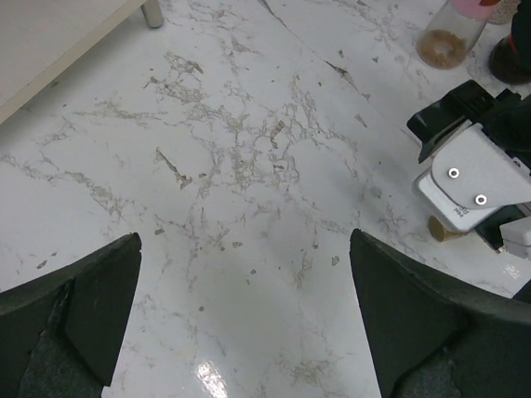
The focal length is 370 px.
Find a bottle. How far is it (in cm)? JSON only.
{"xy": [452, 33], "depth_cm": 42.5}
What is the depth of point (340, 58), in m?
0.48
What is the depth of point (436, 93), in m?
0.45
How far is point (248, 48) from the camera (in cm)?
48.3
